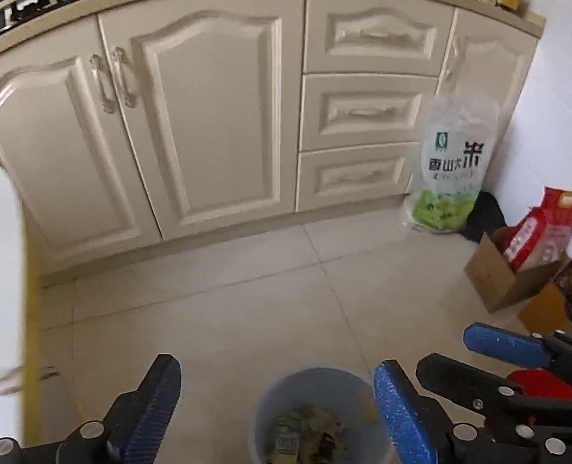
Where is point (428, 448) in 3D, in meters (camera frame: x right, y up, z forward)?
(0.038, -0.055, 0.070)

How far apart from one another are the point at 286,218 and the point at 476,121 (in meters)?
0.666

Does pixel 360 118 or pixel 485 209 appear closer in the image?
pixel 360 118

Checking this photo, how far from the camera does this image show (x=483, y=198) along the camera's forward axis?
1.164m

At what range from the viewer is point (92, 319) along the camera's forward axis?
89.5cm

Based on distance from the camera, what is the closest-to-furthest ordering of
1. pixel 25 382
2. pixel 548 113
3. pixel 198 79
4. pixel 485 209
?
1. pixel 25 382
2. pixel 198 79
3. pixel 548 113
4. pixel 485 209

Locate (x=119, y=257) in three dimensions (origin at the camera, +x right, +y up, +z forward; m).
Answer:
(-0.517, -0.070, 0.977)

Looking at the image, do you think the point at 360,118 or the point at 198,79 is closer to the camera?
the point at 198,79

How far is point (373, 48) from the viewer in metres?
0.681

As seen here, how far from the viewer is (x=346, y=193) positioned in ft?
3.306

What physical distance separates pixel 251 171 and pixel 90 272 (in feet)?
2.021

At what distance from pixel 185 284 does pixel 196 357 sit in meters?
0.235

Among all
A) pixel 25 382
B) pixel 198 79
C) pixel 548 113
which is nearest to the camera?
pixel 25 382

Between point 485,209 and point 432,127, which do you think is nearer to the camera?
point 432,127

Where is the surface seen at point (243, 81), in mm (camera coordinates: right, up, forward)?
(-84, 312, 656)

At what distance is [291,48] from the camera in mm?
632

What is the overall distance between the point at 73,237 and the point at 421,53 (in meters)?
0.986

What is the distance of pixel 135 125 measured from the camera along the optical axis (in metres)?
0.632

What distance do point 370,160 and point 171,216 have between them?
56.2cm

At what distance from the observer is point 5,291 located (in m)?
0.153

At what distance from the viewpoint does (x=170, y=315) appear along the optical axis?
0.919 m

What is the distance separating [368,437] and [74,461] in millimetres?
689

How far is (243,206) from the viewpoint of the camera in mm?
909
